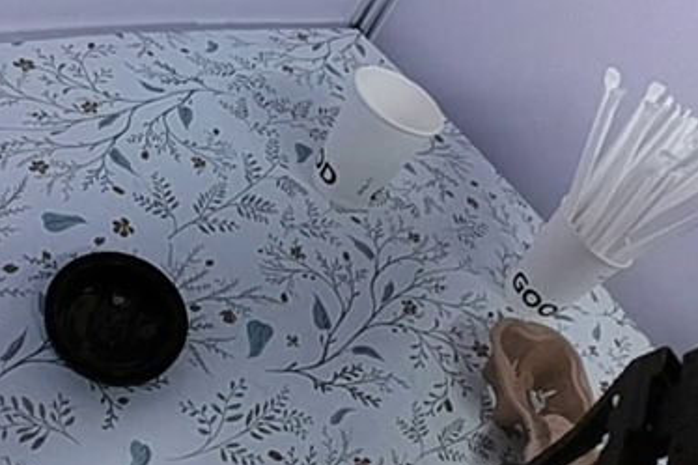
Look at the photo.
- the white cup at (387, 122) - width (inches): 3
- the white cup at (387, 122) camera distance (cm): 50
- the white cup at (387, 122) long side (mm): 126
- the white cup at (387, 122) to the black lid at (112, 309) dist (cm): 26
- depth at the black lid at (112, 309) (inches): 15
